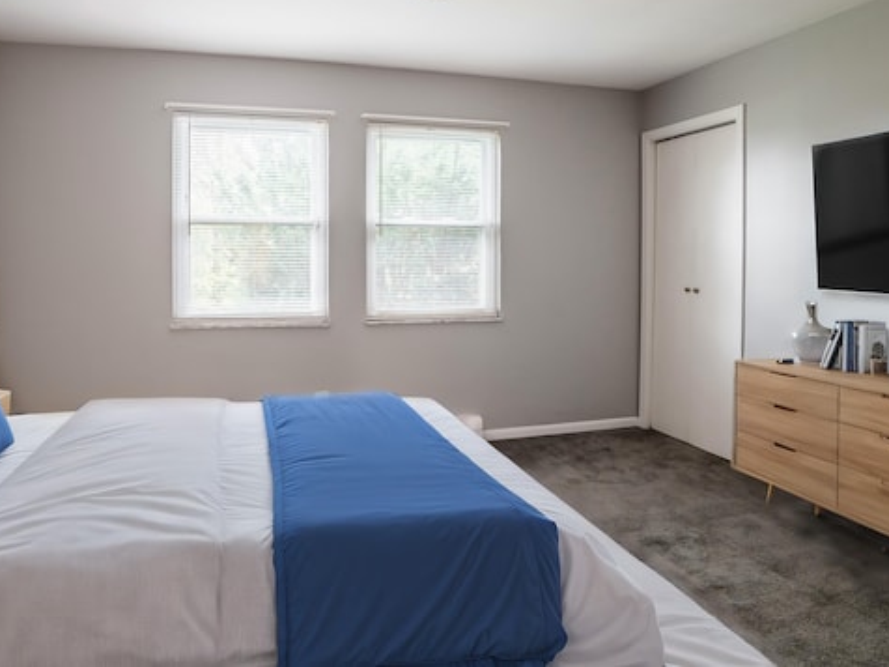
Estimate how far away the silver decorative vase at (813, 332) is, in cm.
325.4
